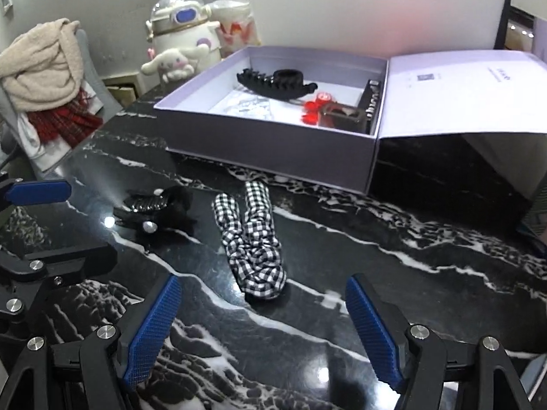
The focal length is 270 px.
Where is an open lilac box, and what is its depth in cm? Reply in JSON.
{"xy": [268, 140], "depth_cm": 22.2}
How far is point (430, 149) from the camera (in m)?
0.253
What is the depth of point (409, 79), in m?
0.223
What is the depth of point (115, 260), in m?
0.129
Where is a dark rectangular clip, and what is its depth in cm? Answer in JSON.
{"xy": [349, 116], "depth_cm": 22.1}
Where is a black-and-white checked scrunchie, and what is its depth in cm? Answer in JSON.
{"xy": [253, 237], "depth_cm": 17.0}
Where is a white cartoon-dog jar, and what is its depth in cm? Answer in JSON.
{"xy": [180, 39], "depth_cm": 28.6}
